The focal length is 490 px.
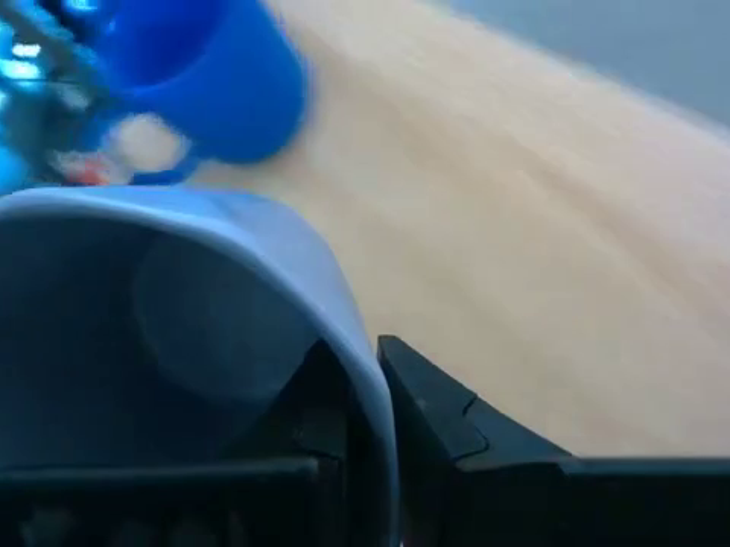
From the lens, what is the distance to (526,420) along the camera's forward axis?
0.213m

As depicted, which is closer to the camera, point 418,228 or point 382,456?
point 382,456

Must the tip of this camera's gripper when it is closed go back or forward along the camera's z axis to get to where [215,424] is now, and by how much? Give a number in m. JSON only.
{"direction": "forward", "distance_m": 0.032}

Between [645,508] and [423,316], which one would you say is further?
[423,316]

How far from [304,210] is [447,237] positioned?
8.5 cm

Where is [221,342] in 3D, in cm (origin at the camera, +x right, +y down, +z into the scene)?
(-4.3, 2.1, 14.6)

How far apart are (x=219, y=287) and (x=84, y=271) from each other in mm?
36

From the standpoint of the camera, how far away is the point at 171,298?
0.144 m

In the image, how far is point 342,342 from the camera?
0.072m

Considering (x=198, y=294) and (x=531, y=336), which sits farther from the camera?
(x=531, y=336)

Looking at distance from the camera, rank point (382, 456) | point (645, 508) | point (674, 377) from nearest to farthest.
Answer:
1. point (645, 508)
2. point (382, 456)
3. point (674, 377)

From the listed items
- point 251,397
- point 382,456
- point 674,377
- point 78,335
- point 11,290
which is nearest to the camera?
point 382,456

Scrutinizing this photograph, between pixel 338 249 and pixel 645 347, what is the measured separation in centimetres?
14.7

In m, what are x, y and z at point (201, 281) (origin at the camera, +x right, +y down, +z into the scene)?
(-0.048, 0.002, 0.142)

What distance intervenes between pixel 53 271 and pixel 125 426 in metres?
0.047

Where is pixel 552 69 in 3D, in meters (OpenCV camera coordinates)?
(0.094, -0.103, 0.256)

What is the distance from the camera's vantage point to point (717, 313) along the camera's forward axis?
203mm

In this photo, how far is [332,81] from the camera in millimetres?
302

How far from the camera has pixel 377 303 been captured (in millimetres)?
252

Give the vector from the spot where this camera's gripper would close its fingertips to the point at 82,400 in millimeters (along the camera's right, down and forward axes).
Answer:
(-77, 16, 16)

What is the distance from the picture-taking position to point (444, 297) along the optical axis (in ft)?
0.790

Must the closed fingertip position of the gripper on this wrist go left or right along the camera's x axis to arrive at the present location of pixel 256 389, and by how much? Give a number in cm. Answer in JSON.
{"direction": "left", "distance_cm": 3.5}

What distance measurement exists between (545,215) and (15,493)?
23.4 cm

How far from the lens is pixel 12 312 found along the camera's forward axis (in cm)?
10.6

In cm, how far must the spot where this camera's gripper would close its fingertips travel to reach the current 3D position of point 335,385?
3.2

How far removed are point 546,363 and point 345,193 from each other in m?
0.135

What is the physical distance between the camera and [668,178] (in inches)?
8.77
